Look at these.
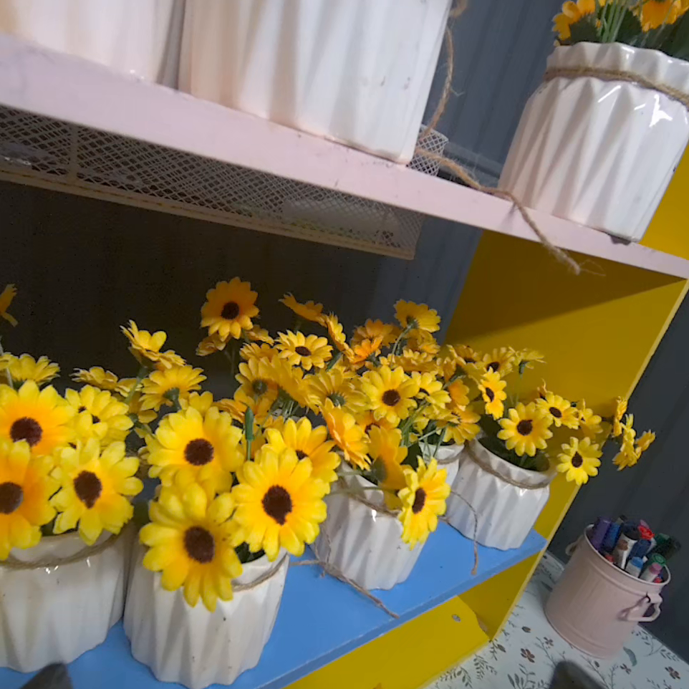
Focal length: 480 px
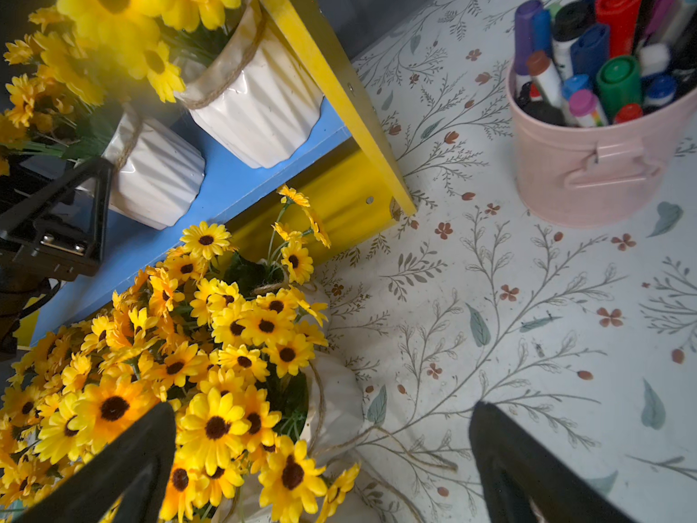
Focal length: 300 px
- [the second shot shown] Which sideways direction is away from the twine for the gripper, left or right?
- right
